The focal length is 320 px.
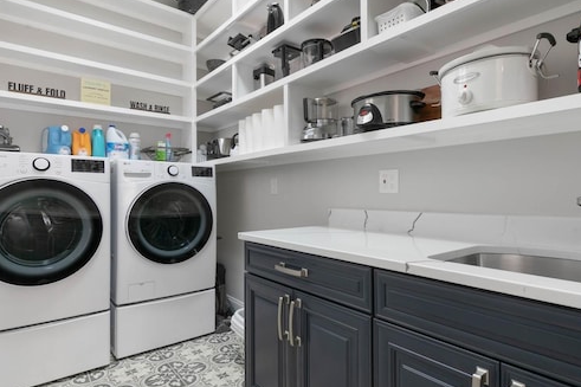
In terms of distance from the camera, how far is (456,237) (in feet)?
4.32

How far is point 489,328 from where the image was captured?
70cm

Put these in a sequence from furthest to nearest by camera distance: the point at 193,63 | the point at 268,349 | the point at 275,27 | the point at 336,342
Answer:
the point at 193,63, the point at 275,27, the point at 268,349, the point at 336,342

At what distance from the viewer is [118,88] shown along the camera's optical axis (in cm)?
280

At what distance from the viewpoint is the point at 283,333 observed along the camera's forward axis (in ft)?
4.23

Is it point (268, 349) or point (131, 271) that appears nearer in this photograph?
point (268, 349)

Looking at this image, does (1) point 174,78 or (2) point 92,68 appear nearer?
(2) point 92,68

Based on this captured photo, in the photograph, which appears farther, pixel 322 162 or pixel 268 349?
pixel 322 162

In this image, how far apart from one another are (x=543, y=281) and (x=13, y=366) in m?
2.45

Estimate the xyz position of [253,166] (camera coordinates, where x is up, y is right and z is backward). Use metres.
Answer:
(0.22, -0.29, -2.58)

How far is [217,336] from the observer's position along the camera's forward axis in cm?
244

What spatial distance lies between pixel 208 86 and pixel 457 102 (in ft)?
7.48

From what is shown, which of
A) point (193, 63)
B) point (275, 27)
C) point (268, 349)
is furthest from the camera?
point (193, 63)

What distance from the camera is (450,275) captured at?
0.76 m

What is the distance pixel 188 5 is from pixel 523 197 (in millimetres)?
2932

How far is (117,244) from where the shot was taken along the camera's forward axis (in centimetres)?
212

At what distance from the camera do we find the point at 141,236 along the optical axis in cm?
217

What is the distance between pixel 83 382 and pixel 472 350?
2.11 meters

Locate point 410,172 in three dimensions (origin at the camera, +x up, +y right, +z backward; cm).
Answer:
(10, 60, -152)

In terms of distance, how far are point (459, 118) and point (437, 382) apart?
2.61 ft

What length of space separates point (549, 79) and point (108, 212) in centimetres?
235

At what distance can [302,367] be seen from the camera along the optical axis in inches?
47.5

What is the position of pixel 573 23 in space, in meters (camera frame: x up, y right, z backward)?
(0.58, 0.96, -1.02)
